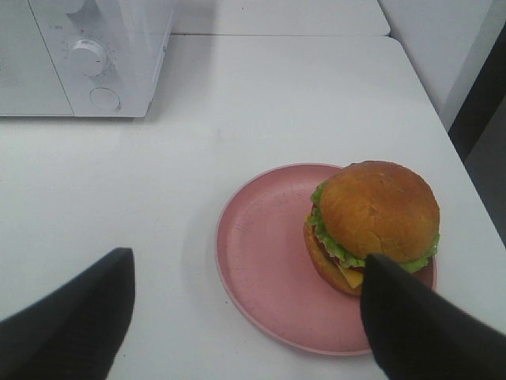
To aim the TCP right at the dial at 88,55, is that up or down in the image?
up
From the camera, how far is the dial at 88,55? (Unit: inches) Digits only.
17.0
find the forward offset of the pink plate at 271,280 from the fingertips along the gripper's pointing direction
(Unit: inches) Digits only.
8.4
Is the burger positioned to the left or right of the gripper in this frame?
right
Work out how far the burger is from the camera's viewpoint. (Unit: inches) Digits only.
11.5
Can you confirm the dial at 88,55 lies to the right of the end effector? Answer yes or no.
No
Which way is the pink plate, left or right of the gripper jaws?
right
